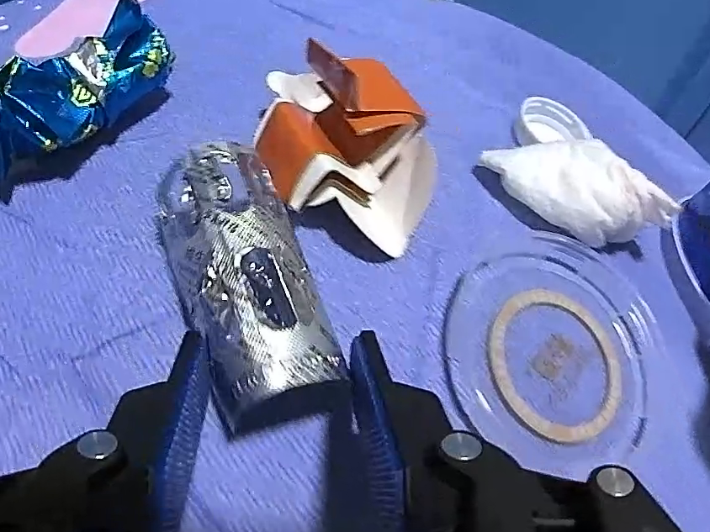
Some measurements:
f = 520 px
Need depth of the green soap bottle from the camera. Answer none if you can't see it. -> none
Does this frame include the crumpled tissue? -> yes
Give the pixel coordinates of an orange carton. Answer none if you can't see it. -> (344, 139)
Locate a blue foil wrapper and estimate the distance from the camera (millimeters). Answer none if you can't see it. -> (69, 98), 153 mm
